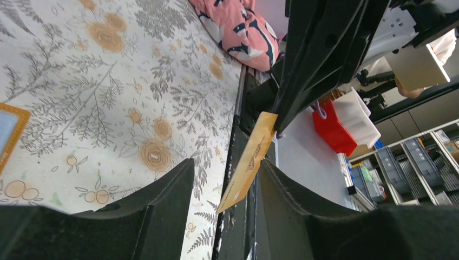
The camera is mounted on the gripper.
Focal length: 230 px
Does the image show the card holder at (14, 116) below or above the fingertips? above
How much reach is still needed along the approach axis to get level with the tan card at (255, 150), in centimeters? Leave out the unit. 2.2
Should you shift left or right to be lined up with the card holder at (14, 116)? left
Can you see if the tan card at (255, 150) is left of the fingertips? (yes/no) no
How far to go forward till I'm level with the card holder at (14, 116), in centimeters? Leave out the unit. 4.4
